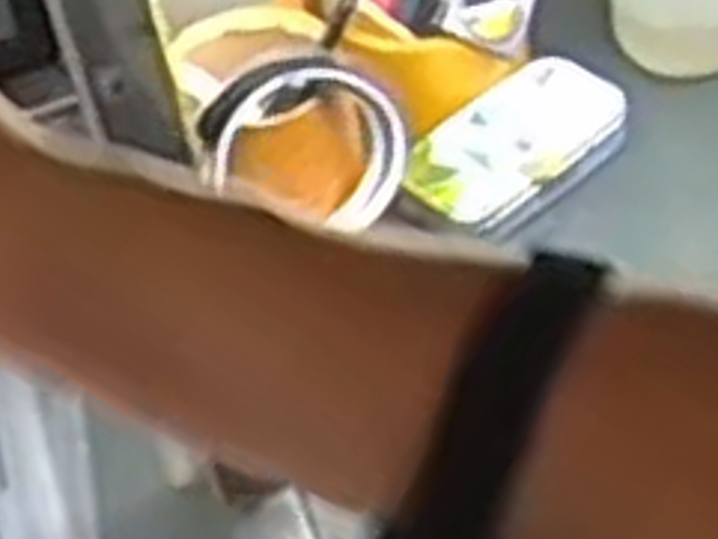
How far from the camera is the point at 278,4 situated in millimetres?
918

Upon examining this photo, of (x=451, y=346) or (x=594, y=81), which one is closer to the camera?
(x=451, y=346)

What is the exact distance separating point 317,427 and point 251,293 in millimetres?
35

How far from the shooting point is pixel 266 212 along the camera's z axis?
1.514 feet

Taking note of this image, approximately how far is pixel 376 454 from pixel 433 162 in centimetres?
48.2

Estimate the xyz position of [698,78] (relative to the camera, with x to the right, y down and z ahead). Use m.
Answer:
(0.173, -0.098, 0.975)

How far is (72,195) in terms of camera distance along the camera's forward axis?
1.530 feet

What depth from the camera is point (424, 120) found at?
0.956 metres

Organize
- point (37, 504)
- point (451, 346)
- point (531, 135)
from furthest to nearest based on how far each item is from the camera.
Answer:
point (531, 135)
point (37, 504)
point (451, 346)

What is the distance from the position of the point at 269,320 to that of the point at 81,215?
0.051 m

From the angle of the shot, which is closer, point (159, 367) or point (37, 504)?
point (159, 367)

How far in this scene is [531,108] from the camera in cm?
93.9

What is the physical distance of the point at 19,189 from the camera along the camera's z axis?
1.525ft

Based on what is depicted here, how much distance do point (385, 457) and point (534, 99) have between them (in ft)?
1.675

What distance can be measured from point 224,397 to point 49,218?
0.059 metres

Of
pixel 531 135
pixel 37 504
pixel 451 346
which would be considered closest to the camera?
pixel 451 346

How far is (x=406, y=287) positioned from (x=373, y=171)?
398 mm

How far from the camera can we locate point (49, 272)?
46.6 centimetres

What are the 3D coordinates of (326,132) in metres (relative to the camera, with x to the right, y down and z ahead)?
(-0.014, -0.061, 0.873)

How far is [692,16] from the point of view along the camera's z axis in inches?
36.86

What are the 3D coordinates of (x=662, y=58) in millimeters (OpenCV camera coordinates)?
(153, -107, 967)

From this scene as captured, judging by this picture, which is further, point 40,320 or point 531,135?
point 531,135

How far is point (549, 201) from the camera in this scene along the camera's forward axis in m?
0.916
